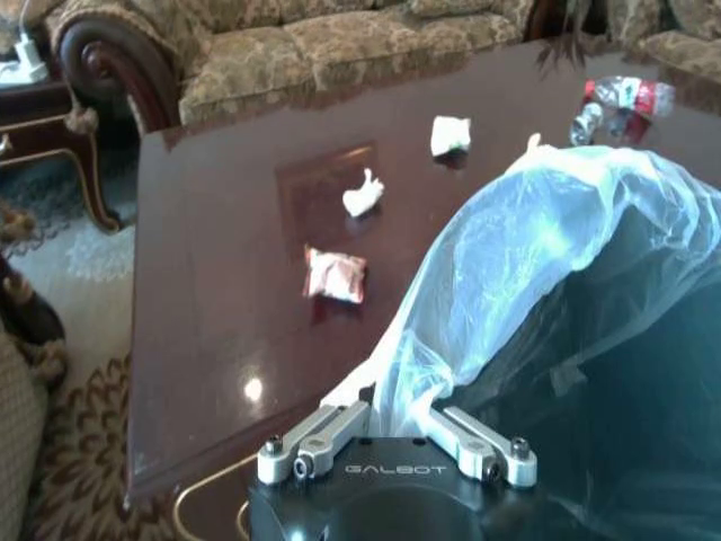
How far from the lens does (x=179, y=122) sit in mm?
1432

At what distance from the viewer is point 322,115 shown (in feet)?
3.54

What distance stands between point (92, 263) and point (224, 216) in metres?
1.10

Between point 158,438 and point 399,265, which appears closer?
point 158,438

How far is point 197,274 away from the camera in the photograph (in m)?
0.68

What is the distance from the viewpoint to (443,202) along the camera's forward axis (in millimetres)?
805

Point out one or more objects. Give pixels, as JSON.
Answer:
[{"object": "white liner bag", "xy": [541, 259]}]

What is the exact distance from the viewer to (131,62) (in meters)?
1.29

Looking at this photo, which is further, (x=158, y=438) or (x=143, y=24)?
(x=143, y=24)

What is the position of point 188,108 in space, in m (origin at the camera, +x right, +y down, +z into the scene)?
(-0.668, -0.466, 1.395)

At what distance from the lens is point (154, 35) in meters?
1.34

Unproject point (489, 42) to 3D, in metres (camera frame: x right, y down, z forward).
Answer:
(0.602, -0.828, 1.762)

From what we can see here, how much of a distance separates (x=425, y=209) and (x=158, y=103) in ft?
3.75

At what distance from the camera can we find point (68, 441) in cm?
107.4

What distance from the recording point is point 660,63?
1.26m

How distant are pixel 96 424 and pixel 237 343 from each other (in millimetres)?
834

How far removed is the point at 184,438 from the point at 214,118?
792 millimetres
